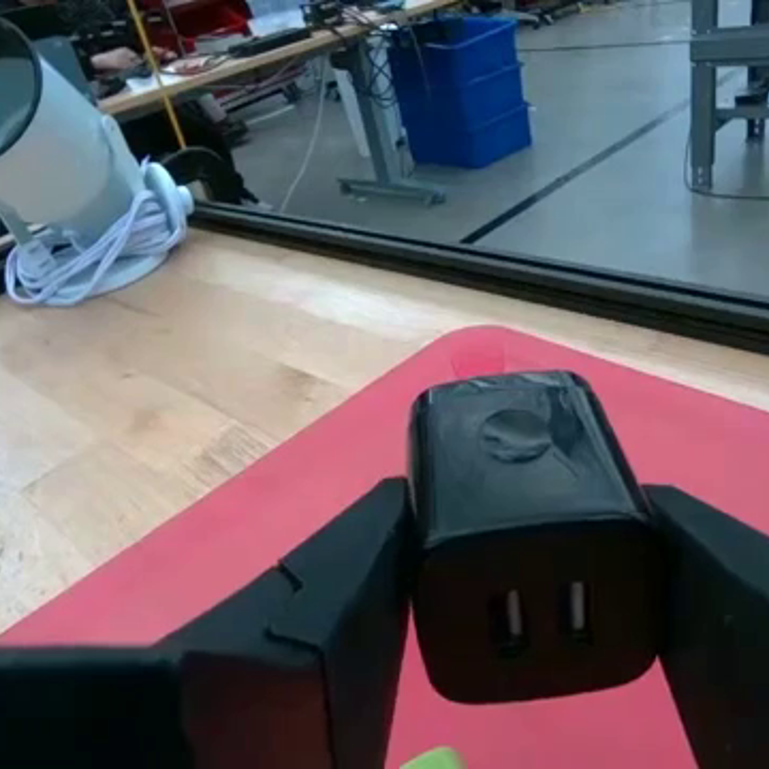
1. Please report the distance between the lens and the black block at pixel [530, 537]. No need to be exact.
The black block at pixel [530, 537] sits about 8 cm away.
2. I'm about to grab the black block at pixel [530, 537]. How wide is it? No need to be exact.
3 cm or so.
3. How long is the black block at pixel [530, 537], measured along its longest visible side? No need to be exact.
It's about 5 cm long.
